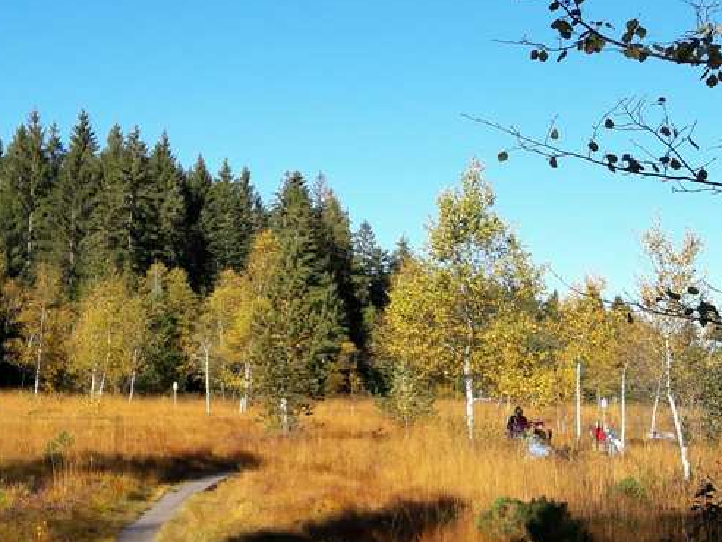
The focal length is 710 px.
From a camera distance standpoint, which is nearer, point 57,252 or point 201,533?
point 201,533

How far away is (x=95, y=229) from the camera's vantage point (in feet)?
195

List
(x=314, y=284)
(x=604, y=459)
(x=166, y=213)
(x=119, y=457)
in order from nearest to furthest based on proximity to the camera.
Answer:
(x=604, y=459)
(x=119, y=457)
(x=314, y=284)
(x=166, y=213)

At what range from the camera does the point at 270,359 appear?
23.7 metres

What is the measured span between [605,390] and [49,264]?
4323 centimetres

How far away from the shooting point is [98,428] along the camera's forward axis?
21288mm

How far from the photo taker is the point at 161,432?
21.0 m

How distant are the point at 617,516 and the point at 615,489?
1.17m

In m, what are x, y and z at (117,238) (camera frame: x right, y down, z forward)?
(-19.65, -2.69, 56.12)

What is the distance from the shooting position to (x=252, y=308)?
36.9 meters

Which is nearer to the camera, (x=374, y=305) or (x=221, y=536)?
(x=221, y=536)

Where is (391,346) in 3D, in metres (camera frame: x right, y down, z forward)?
(0.92, 2.33, 21.93)

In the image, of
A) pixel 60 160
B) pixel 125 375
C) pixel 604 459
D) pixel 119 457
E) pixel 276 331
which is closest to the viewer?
pixel 604 459

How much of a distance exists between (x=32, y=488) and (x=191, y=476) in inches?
167

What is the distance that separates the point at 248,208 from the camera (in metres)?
73.2

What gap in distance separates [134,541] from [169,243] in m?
54.6

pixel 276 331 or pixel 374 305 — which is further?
pixel 374 305

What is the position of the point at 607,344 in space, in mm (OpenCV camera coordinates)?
(11192, 3450, 33821)

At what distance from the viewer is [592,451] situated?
45.3ft

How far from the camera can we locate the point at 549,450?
13.3m

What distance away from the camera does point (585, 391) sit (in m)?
47.0

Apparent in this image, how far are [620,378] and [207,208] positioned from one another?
44133mm

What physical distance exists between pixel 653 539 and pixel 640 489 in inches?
84.1
